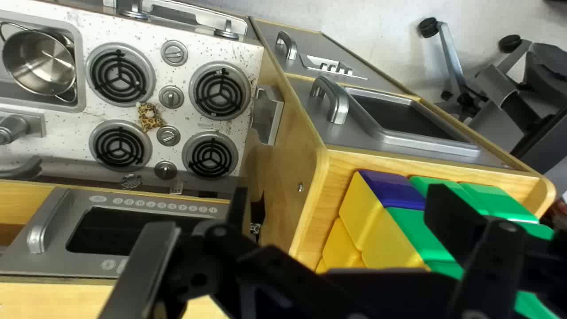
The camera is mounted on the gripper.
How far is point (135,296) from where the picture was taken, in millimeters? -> 86 mm
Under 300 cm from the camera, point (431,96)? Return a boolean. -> true
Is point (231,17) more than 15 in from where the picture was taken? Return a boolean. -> true
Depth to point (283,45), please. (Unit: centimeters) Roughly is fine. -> 69 cm
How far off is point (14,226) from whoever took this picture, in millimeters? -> 582 mm
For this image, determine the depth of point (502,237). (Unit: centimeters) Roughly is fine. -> 11 cm
